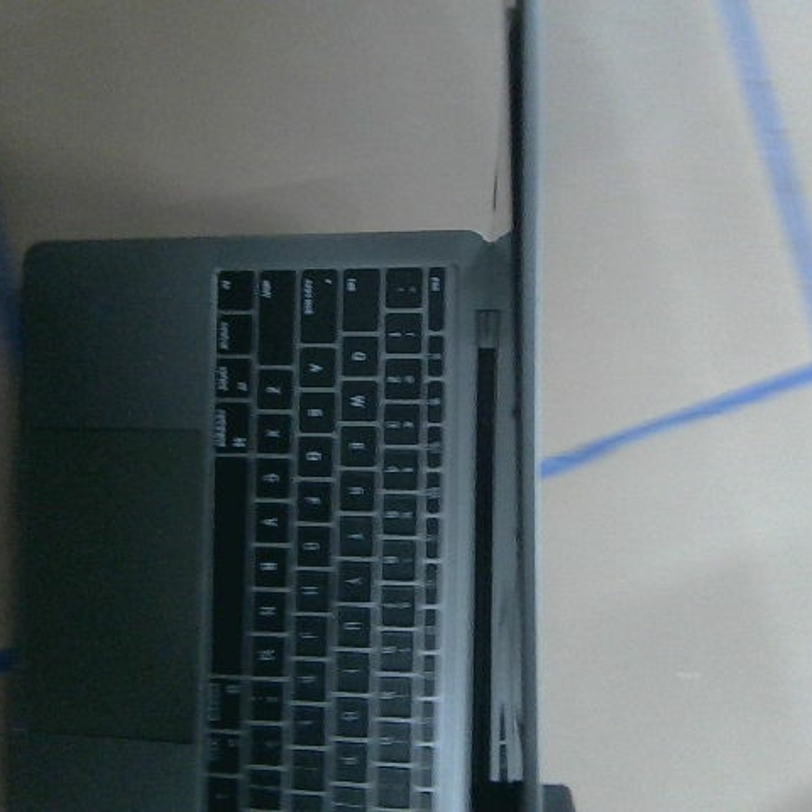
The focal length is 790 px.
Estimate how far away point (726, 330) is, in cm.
42.4
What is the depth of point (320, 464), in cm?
27.7
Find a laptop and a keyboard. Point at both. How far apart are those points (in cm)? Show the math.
Laptop: pixel (276, 472), depth ≈ 28.0 cm
Keyboard: pixel (329, 376), depth ≈ 27.8 cm
Offset across the image ≈ 3.9 cm
Depth offset = 28.0 - 27.8 = 0.2 cm
Total distance = √(offset across the image² + depth offset²) = √(3.9² + 0.2²) = 3.9 cm
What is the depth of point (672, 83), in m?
0.424
